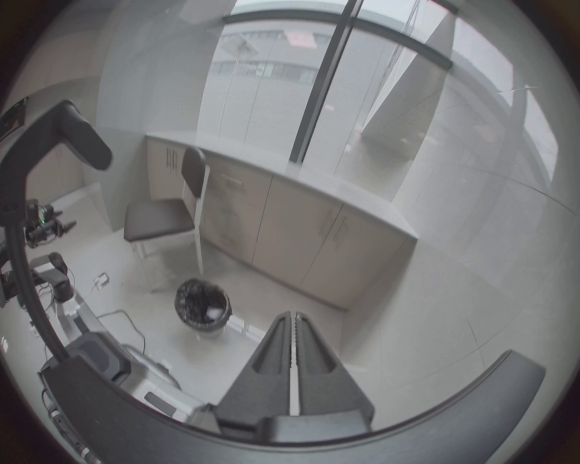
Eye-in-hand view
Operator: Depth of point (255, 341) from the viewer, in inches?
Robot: ~30.8 inches
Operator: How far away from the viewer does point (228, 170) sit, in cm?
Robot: ~81.6 centimetres
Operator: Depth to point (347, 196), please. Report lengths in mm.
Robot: ~739 millimetres
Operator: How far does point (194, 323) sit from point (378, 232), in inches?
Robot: ~36.2 inches
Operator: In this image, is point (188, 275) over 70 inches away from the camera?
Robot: No
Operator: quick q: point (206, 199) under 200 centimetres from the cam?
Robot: Yes
